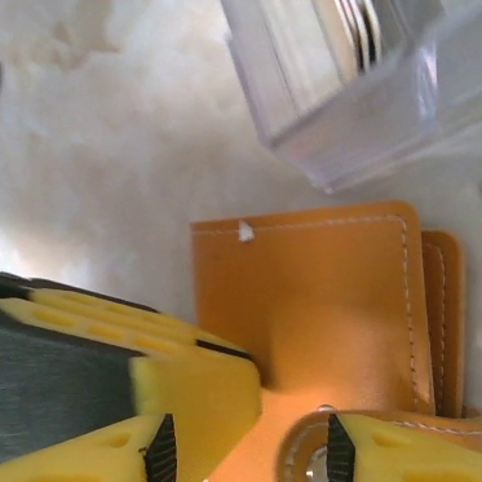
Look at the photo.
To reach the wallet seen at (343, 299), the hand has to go right.
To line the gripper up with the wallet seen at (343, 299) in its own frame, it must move 1.0 centimetres up.
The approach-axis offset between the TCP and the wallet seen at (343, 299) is 3.2 centimetres.
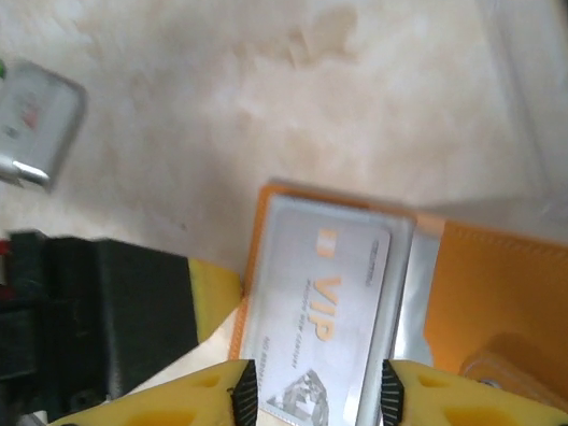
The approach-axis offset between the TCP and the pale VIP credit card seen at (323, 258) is 8.5 centimetres.
